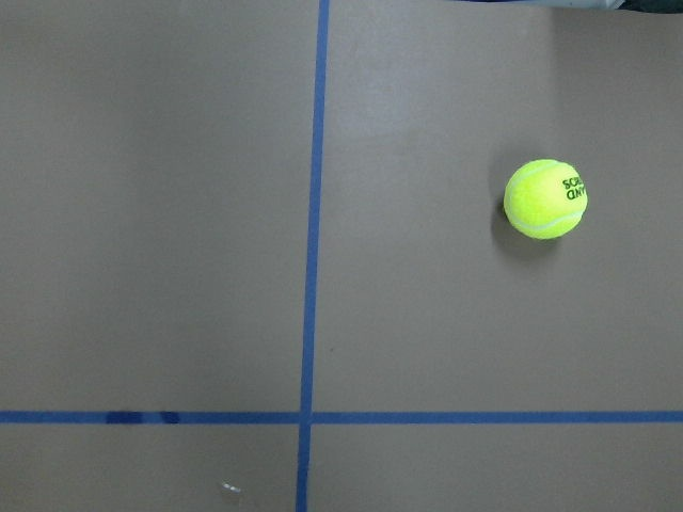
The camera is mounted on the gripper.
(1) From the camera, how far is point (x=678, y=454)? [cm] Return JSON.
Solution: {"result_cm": 43.2}
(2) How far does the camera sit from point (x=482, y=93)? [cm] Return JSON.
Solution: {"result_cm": 47.7}
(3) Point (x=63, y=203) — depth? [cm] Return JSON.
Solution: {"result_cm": 43.2}
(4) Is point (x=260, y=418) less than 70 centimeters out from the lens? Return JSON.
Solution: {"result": true}
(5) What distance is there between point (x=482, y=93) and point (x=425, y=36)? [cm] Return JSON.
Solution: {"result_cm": 8.0}
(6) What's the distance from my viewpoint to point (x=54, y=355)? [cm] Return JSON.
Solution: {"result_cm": 41.1}
